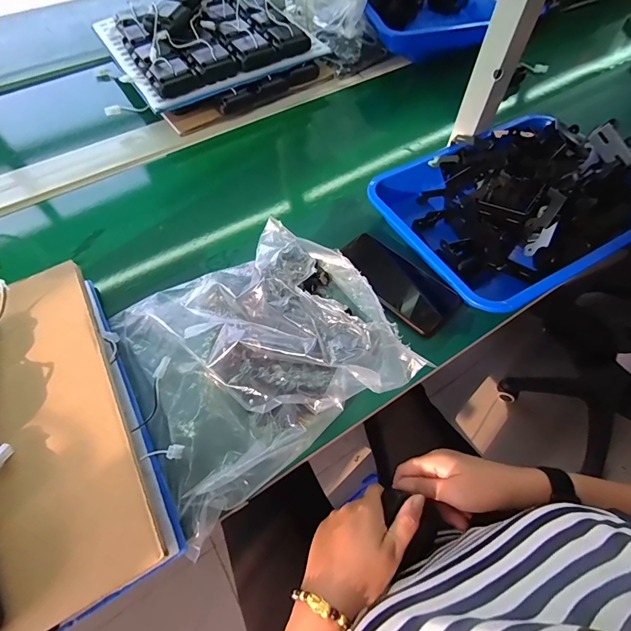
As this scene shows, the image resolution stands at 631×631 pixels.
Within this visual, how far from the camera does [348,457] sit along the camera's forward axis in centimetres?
117.5

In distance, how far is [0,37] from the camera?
0.859 meters

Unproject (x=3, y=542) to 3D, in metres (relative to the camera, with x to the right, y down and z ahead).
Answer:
(-0.240, 0.174, 0.290)

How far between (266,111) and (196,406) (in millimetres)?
576

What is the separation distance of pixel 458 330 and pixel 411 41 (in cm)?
56.7

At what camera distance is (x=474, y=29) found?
66.3 cm

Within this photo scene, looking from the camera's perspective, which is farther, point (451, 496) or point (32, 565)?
point (451, 496)

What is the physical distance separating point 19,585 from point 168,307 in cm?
27.2

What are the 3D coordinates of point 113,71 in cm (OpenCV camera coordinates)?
(-40.3, -48.7, 75.4)

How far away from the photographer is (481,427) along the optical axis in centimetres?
116.3

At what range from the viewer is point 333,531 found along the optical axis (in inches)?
13.92

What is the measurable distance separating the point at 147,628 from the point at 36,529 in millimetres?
1169

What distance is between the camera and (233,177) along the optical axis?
0.858 meters

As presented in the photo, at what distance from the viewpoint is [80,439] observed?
1.115 ft

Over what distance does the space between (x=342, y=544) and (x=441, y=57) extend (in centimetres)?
87.7

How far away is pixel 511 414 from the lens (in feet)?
3.818

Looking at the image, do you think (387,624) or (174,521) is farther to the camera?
(174,521)

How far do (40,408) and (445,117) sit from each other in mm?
959

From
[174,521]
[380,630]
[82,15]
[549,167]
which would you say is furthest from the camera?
[82,15]

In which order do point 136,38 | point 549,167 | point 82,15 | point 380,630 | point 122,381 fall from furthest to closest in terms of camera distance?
1. point 82,15
2. point 136,38
3. point 549,167
4. point 122,381
5. point 380,630

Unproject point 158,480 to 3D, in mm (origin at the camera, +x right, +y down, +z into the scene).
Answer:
(-152, 160, 367)

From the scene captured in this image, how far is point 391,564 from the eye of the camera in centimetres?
32.9

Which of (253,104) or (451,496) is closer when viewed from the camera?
(451,496)
